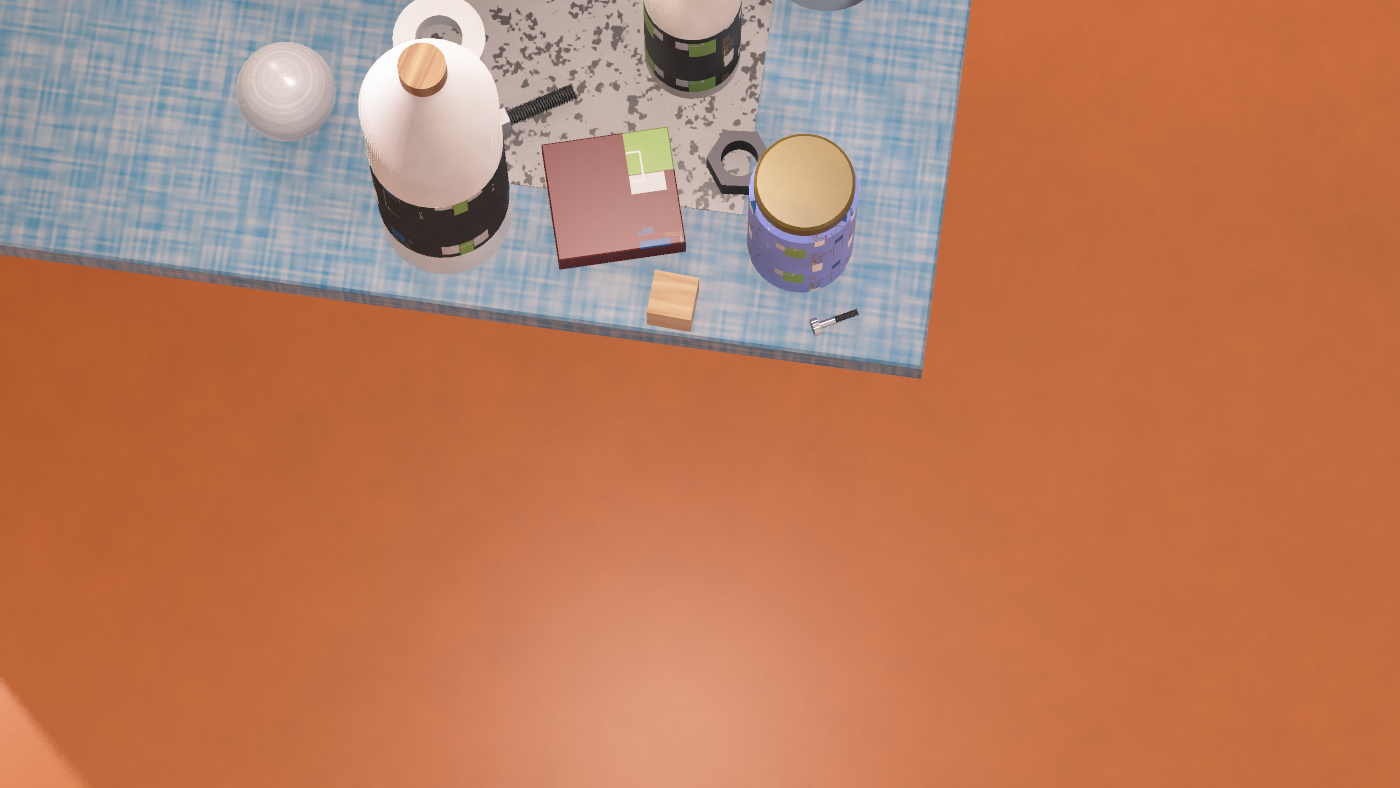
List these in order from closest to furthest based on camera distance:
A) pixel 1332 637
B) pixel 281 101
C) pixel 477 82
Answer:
pixel 477 82 < pixel 281 101 < pixel 1332 637

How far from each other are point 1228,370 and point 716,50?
1.09 meters

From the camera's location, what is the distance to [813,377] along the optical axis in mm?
4190

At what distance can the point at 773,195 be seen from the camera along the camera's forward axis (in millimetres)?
3138

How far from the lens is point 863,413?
13.720 ft

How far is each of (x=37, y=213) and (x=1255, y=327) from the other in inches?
51.32

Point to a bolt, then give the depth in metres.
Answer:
[830, 321], 3.257 metres

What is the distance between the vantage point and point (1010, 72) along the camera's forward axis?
4.26 m

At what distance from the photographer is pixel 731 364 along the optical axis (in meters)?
4.19

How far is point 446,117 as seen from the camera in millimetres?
3017

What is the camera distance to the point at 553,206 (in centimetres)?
326.0

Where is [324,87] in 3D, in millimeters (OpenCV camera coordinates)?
(-250, -204, 3251)

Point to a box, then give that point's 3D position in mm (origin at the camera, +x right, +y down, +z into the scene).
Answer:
(613, 198), at (-58, -130, 3262)

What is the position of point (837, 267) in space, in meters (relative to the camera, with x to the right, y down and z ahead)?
(0.091, -0.084, 3.240)

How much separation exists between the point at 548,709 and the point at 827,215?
3.525ft

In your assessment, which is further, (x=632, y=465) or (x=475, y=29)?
(x=632, y=465)

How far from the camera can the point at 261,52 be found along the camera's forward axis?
3.25 m

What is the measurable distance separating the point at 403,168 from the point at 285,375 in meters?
1.16

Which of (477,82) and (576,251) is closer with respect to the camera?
(477,82)
